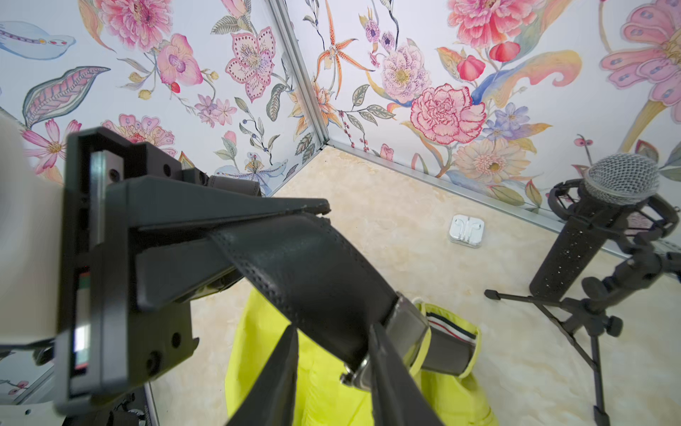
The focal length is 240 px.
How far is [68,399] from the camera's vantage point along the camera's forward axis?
0.080 metres

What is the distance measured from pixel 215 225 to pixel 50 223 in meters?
0.056

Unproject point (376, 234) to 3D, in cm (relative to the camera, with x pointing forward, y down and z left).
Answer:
(54.7, 6.4, -9.9)

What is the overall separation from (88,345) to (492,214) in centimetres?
58.1

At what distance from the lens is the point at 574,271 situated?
12.43 inches

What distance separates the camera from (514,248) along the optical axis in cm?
43.9

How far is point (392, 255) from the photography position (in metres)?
0.502

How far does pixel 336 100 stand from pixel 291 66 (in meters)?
0.170

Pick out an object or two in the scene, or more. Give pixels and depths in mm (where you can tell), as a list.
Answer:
- belt [313,280]: 87 mm
- grey metal buckle [405,324]
- small white earbud case [466,230]: 471 mm

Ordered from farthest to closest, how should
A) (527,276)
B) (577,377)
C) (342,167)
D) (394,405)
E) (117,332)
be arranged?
(342,167) > (527,276) > (577,377) > (117,332) > (394,405)

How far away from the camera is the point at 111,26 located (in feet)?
1.479

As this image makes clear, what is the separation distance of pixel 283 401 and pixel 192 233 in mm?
67

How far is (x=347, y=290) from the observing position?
0.301 feet

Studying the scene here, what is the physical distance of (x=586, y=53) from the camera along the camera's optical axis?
30.0cm

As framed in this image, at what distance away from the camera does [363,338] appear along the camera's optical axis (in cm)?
9.4

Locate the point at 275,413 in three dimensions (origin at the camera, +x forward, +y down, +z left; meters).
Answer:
(0.061, 0.050, 0.015)

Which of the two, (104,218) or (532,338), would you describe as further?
(532,338)

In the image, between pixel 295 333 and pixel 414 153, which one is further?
pixel 414 153
